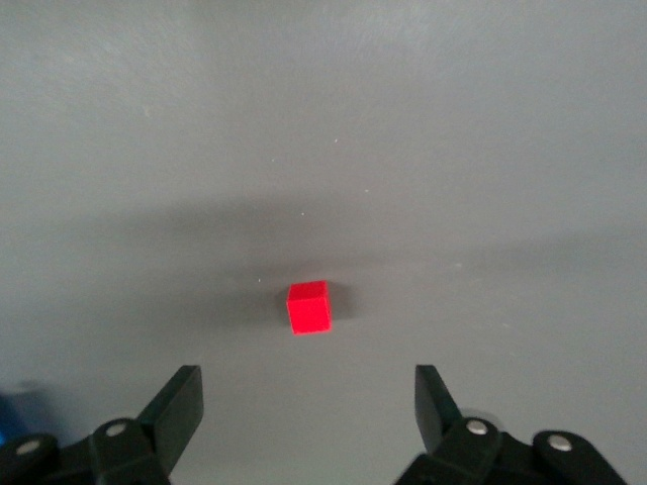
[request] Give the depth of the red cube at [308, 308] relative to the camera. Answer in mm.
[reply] The depth is 344 mm.
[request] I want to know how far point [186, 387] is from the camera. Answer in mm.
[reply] 136 mm, roughly.
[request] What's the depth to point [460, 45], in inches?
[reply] Approximately 12.0 in.
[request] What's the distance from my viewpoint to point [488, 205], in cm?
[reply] Point [488, 205] sits about 35.1 cm away.
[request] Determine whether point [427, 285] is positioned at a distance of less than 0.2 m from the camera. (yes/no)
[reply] No.
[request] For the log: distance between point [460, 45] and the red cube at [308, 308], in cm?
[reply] roughly 24.8 cm
